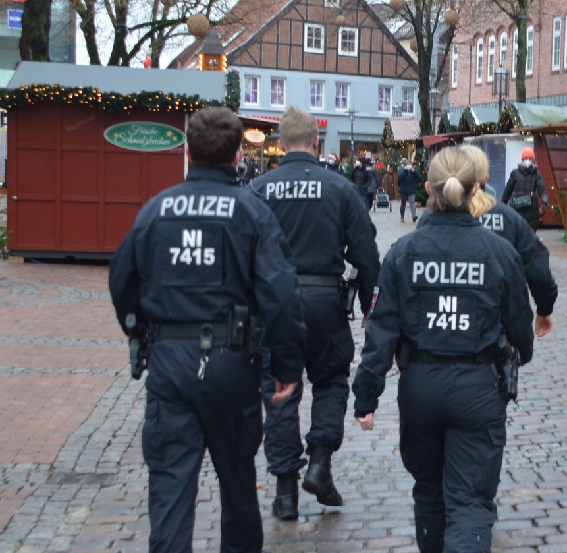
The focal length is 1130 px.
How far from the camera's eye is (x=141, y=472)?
20.5 feet

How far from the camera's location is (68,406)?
7944 millimetres

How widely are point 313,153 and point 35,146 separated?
13.4 metres

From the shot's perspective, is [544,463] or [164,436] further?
[544,463]

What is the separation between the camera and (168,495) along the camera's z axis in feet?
12.4

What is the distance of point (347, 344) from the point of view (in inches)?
213

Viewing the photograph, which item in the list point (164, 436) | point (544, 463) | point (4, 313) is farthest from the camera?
point (4, 313)

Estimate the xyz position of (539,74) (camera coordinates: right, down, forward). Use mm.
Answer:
(11257, -8878, 49897)

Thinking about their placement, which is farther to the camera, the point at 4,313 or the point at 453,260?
the point at 4,313

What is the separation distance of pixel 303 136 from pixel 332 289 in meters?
0.76

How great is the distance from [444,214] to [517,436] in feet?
10.7

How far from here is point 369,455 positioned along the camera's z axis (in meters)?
6.64

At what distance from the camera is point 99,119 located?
18138 mm

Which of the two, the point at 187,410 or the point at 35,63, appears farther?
the point at 35,63

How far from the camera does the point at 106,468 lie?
20.9 ft

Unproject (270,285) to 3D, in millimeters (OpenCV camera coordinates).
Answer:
(-42, 31, 3810)

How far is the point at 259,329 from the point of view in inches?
152

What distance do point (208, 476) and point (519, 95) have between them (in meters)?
30.4

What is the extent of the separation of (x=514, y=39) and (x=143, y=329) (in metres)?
51.1

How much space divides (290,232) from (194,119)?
137cm

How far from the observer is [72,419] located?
298 inches

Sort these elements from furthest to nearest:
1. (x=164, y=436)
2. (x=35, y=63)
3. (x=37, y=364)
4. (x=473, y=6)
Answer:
(x=473, y=6) → (x=35, y=63) → (x=37, y=364) → (x=164, y=436)

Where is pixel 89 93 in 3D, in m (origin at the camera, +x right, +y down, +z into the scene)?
(-3.00, -2.82, 17.73)
